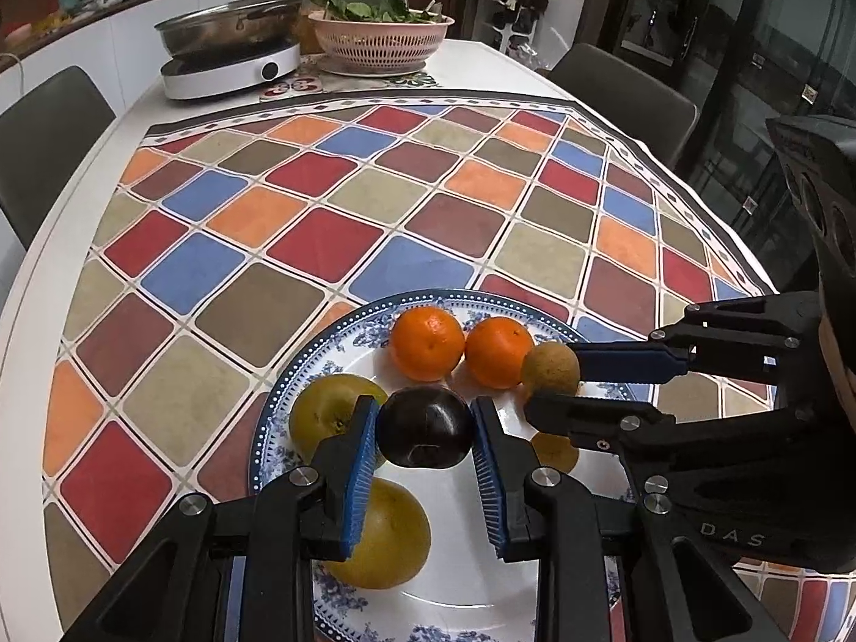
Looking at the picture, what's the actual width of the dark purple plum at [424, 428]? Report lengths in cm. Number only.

2.9

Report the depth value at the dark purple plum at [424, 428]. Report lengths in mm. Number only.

103

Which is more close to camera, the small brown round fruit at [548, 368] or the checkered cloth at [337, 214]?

small brown round fruit

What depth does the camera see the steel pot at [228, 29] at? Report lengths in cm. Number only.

36.7

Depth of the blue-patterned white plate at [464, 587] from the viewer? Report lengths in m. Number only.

0.142

